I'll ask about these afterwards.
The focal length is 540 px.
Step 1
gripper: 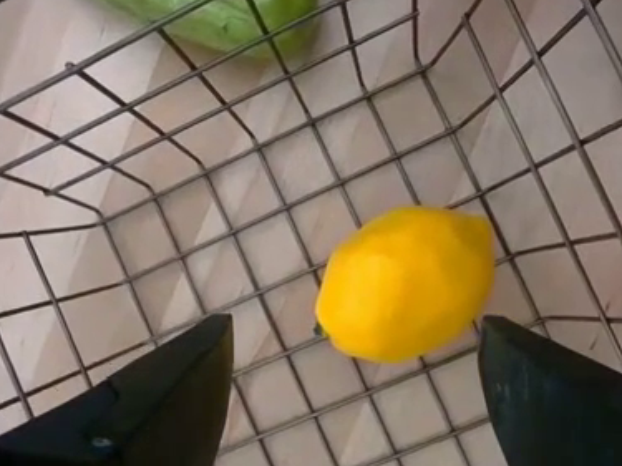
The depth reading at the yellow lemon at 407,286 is eighteen centimetres.
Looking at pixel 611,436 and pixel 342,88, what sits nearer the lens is pixel 611,436.
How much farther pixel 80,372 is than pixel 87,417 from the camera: eighteen centimetres.
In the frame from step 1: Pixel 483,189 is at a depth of twenty-three centimetres.
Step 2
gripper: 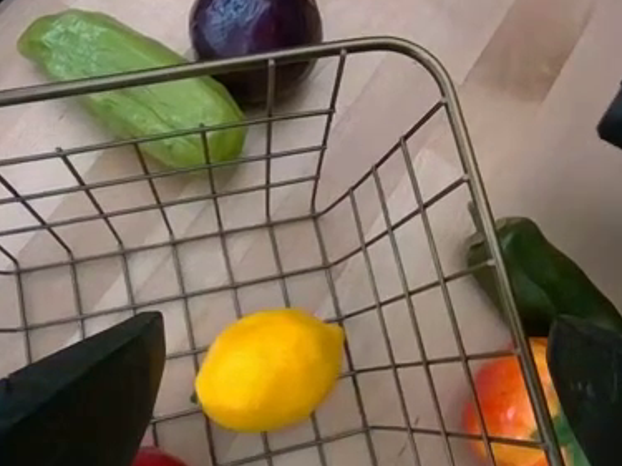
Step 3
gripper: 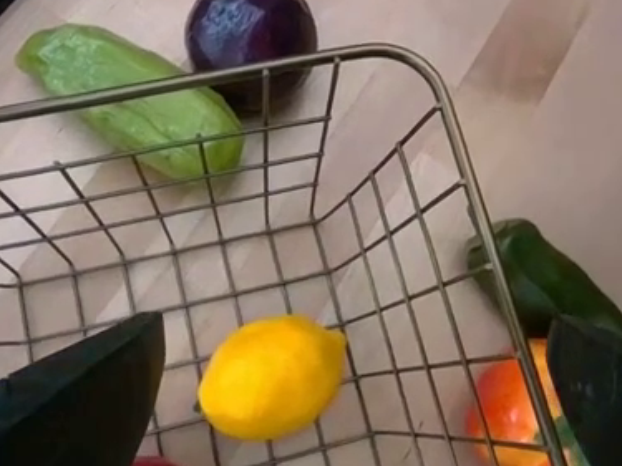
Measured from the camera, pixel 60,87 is twenty-eight centimetres away.
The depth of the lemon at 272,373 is twenty-three centimetres.
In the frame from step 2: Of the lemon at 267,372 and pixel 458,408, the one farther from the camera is pixel 458,408.
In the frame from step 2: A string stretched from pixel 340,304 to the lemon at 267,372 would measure eight centimetres.
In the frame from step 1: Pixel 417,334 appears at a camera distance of nineteen centimetres.
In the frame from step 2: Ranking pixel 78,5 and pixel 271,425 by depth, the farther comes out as pixel 78,5.
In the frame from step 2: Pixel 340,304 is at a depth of thirty centimetres.
